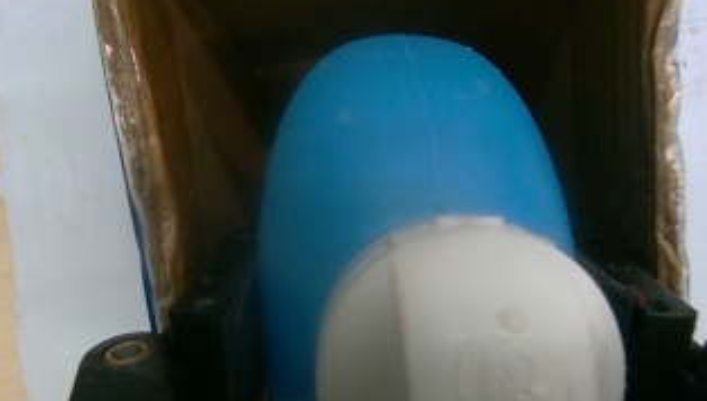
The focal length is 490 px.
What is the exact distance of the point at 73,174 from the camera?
0.26 m

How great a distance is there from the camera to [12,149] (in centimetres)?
25.5

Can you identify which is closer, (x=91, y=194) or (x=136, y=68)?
(x=136, y=68)

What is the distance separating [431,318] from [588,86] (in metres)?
0.08

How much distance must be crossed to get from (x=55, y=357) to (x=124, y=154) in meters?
0.23

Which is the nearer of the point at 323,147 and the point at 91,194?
the point at 323,147

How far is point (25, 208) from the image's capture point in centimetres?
25.6

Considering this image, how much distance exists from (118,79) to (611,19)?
93mm

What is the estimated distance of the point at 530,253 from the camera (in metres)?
0.06

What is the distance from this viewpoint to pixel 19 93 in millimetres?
253

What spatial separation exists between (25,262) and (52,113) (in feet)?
0.26

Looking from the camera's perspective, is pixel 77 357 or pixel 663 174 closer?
pixel 663 174

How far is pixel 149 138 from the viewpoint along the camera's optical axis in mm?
90

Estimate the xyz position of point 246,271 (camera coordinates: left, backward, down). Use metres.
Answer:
(0.018, -0.082, 0.012)

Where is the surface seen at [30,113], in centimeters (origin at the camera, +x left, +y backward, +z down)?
(16.5, -25.4, -4.4)

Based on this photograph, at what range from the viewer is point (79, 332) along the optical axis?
0.26 meters

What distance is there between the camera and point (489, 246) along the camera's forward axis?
0.06 metres

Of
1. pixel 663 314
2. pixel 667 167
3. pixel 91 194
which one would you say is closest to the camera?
pixel 663 314

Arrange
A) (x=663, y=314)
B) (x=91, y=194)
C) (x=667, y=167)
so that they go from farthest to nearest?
(x=91, y=194) → (x=667, y=167) → (x=663, y=314)

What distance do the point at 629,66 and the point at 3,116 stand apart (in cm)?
28.3

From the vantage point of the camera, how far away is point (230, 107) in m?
0.16

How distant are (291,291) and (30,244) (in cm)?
24.3

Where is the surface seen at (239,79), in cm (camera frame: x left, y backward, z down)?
(4.3, -18.8, -4.5)
